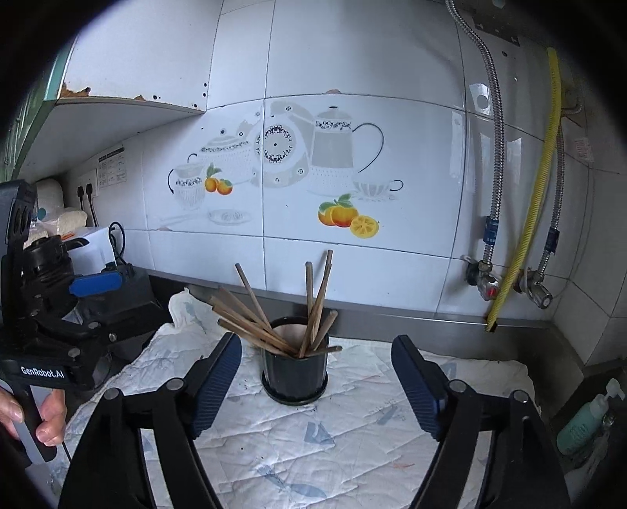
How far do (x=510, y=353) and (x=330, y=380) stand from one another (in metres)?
0.393

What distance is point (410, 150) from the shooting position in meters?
0.315

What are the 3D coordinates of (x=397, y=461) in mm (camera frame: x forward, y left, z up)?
(246, -117, -270)

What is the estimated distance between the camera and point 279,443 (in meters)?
0.278

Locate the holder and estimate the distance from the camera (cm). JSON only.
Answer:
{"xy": [295, 376], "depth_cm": 32.1}

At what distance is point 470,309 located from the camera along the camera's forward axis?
389mm

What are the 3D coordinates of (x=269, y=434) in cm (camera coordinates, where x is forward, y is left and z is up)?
(29.3, 6.7, -24.3)

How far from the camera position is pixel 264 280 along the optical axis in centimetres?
46.4

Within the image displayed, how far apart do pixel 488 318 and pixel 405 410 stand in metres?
0.239

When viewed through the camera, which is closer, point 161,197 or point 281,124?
point 281,124

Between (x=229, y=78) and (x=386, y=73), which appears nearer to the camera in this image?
(x=386, y=73)

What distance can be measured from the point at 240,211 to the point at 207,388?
1.264ft

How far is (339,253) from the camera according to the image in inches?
16.05

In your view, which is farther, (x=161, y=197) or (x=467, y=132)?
(x=161, y=197)

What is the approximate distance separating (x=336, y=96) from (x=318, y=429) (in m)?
0.513

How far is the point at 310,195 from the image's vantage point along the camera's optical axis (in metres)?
0.379

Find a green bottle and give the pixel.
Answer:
(584, 423)

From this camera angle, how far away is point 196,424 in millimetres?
62

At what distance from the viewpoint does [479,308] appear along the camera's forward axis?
0.383 metres
